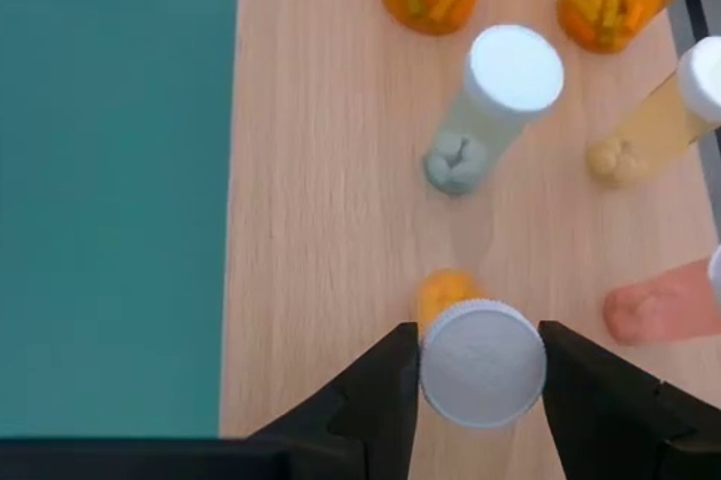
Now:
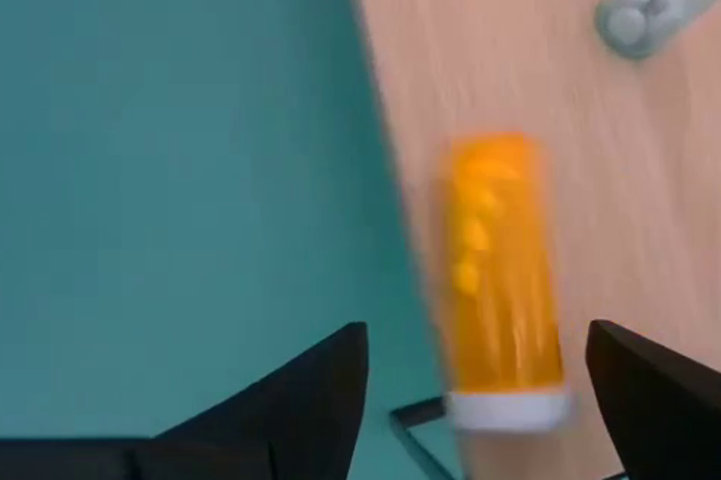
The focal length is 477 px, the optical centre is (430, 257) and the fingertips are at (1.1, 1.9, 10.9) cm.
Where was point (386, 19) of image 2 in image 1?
[250, 142]
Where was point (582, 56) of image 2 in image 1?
[407, 188]
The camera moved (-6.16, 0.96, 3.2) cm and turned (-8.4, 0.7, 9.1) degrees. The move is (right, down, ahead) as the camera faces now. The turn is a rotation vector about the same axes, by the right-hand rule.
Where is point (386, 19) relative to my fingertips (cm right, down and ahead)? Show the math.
Same point in image 1: (250, 142)
Lens distortion: small
Corrected for the turn = (250, 142) rotated by (8.4, -0.7, -9.1) degrees = (213, 97)
Disparity in x = 213 - 386 = -173 px
Pixels from centre = 213 - 430 = -217 px
Depth = (focal length × move right - pixels from centre × move ahead) / disparity = (477 × (-6.16) - (-217) × 3.2) / (-173) = (-2938.32 - (-694.4)) / (-173) = -2243.92 / (-173) = 13.0 cm
Right of the camera = (x - centre x) × depth / focal length = (386 - 430) × 13.0 / 477 = -1.2 cm
Down from the camera = (y - centre y) × depth / focal length = (19 - 257) × 13.0 / 477 = -6.5 cm
From the fingertips = (right, down, depth) - fingertips = (-1.2, -6.5, 13.0) - (1.1, 1.9, 10.9) = (-2.3, -8.4, 2.1) cm
Between the fingers? no
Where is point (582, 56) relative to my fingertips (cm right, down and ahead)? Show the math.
Same point in image 1: (407, 188)
Lens distortion: small
Corrected for the turn = (407, 188) rotated by (8.4, -0.7, -9.1) degrees = (384, 120)
Disparity in x = 384 - 582 = -198 px
Pixels from centre = 384 - 430 = -46 px
Depth = (focal length × move right - pixels from centre × move ahead) / disparity = (477 × (-6.16) - (-46) × 3.2) / (-198) = (-2938.32 - (-147.2)) / (-198) = -2791.12 / (-198) = 14.1 cm
Right of the camera = (x - centre x) × depth / focal length = (582 - 430) × 14.1 / 477 = 4.5 cm
Down from the camera = (y - centre y) × depth / focal length = (56 - 257) × 14.1 / 477 = -5.9 cm
From the fingertips = (right, down, depth) - fingertips = (4.5, -5.9, 14.1) - (1.1, 1.9, 10.9) = (3.4, -7.8, 3.2) cm
Between the fingers? no
